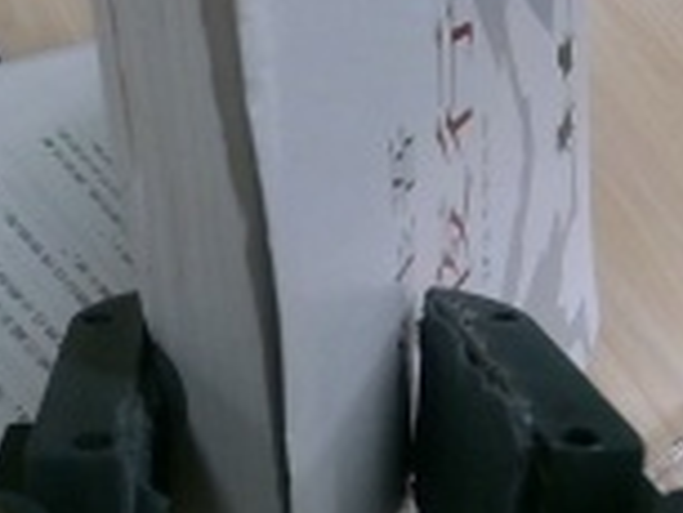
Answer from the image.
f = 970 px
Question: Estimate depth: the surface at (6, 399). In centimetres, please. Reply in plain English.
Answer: The distance from the camera to the surface at (6, 399) is 16.2 cm.

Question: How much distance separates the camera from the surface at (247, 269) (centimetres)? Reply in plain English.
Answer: The surface at (247, 269) sits 8.0 cm from the camera.

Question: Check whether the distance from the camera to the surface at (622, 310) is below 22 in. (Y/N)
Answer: Y

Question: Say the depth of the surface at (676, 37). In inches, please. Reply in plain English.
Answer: The estimated depth of the surface at (676, 37) from the camera is 16.6 in.

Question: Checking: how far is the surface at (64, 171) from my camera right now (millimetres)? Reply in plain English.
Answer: Seen from the camera, the surface at (64, 171) lies at a depth of 201 mm.

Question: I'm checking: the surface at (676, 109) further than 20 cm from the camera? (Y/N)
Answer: Y

